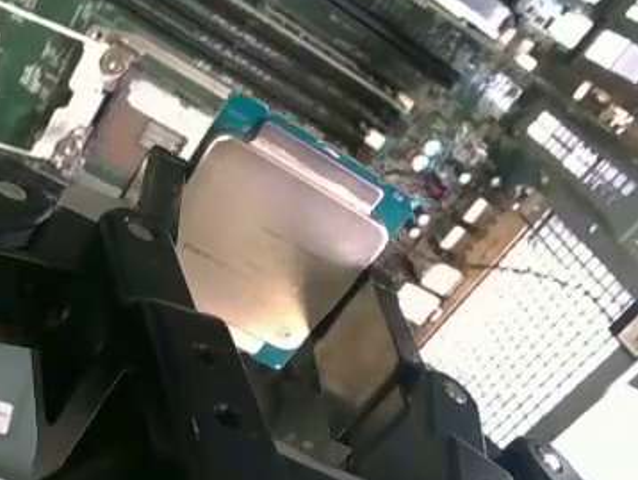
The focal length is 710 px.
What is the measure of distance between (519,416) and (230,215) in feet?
0.649

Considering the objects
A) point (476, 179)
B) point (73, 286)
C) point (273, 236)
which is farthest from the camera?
point (476, 179)

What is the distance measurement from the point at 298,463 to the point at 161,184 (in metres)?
0.065

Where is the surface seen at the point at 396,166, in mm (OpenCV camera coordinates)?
(38, -36, 359)

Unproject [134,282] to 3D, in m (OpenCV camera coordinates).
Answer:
(-0.025, 0.006, 0.095)

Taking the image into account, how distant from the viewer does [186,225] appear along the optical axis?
0.139 meters

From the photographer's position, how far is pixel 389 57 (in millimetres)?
331

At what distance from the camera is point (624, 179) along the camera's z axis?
0.281 meters

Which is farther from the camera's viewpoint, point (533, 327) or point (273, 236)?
point (533, 327)

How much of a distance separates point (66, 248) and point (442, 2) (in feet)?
0.616

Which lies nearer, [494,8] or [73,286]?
[73,286]

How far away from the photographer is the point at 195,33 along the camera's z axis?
31.2 centimetres

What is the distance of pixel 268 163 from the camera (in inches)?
5.26

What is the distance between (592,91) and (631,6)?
45mm

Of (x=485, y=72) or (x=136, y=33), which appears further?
(x=485, y=72)

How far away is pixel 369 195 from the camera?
14.2cm

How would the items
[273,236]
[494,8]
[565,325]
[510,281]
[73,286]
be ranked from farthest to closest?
1. [510,281]
2. [565,325]
3. [494,8]
4. [273,236]
5. [73,286]

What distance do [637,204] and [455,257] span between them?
0.359ft

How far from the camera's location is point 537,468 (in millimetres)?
111

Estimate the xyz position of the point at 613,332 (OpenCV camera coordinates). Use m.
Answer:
(0.105, 0.034, 0.263)

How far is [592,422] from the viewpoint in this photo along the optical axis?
253 millimetres

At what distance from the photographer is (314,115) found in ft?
1.105

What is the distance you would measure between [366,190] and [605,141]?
0.192 m
